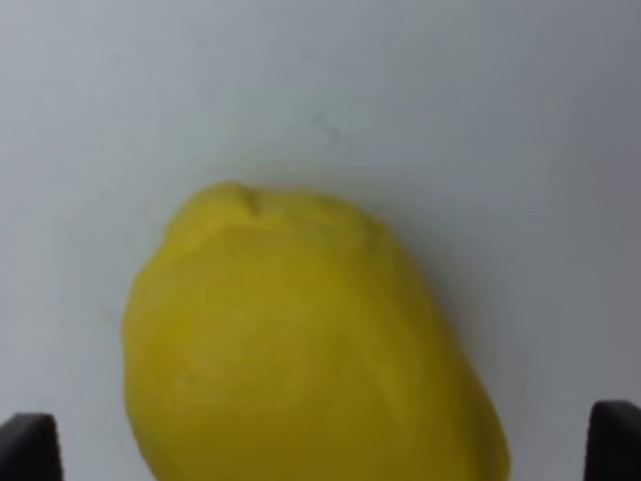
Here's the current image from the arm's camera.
Is distance camera to the point at (320, 246) smaller than 160 millimetres?
yes
Under 300 millimetres from the camera, the point at (499, 200)?
yes
Can you estimate how far the point at (311, 200) is from the point at (121, 364), in millimetres? Roughly is fine.
65
What's the length of the vector from the point at (53, 276) to the point at (95, 46), in millimetres? Roughly is fine.
49
